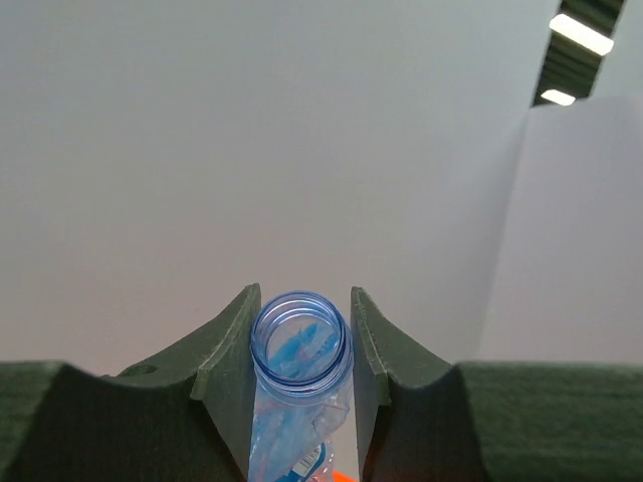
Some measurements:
Question: Where along the depth axis is point [120, 342], counting from the camera?
Answer: 566 millimetres.

Question: closer one? point [210, 357] / point [12, 291]
Answer: Point [210, 357].

Question: Let me check the distance from point [189, 198] to point [516, 155].
Answer: 640 millimetres.

Question: What's the depth to point [516, 155]?
Answer: 795 millimetres.

Question: Tell me if point [501, 177] is nearer to the camera than 1000 millimetres. Reply YES or NO.
Answer: YES.

Question: What depth would a depth sensor at the camera report for point [189, 198]?
Answer: 561 millimetres.

Question: Does point [277, 241] lie beyond 1000 millimetres of the camera? Reply YES or NO.
Answer: NO.

Question: How much is the distance from point [277, 241] to point [120, 342]?
Answer: 274 millimetres.

